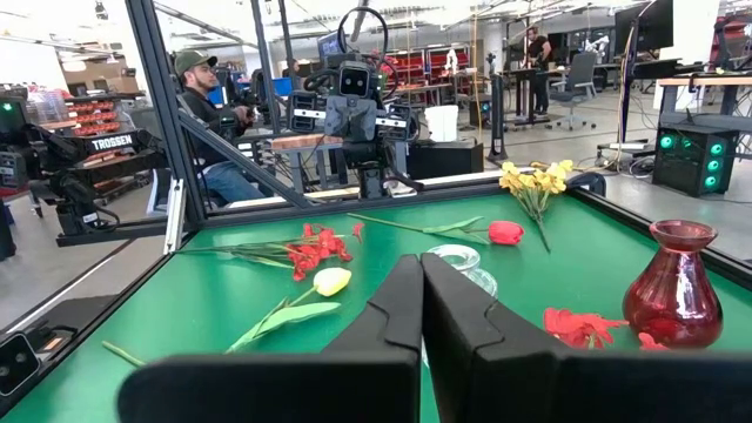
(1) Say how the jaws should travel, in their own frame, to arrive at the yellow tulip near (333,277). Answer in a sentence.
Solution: Move 2.4 inches to the left, 7.5 inches down and 12.6 inches forward.
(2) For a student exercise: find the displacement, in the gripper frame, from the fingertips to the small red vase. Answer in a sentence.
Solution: Move 9.3 inches to the right, 5.1 inches down and 6.6 inches forward.
